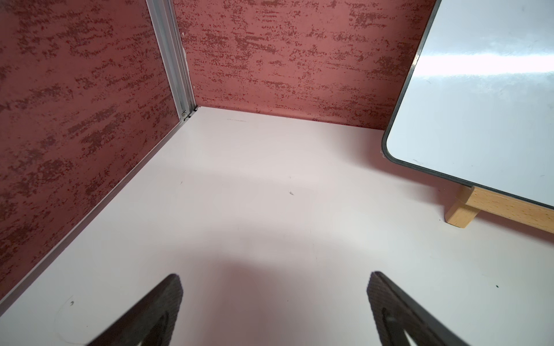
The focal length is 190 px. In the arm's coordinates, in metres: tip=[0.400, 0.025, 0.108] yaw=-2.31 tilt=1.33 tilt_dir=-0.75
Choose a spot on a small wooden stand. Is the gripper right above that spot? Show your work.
Small wooden stand: pixel (476, 199)
Where the gripper would land: (267, 334)
Offset right in the image ≈ 0.217 m
Offset up in the image ≈ 0.099 m
Image right, in the arm's axes = (cos(yaw), sin(yaw)) = (cos(-2.31), sin(-2.31)) = (-0.674, -0.739)
Image up, in the arm's axes = (-sin(yaw), cos(yaw)) = (0.739, -0.674)
Move = offset right × image right + offset up × image up = 0.217 × (-0.674, -0.739) + 0.099 × (0.739, -0.674) = (-0.073, -0.227) m
Target = tip + move = (0.400, 0.025) + (-0.073, -0.227) = (0.327, -0.202) m
Distance to move = √((-0.073)² + (-0.227)²) = 0.238 m
Lined up (within 0.02 m)? 0.238 ≥ 0.02, so no
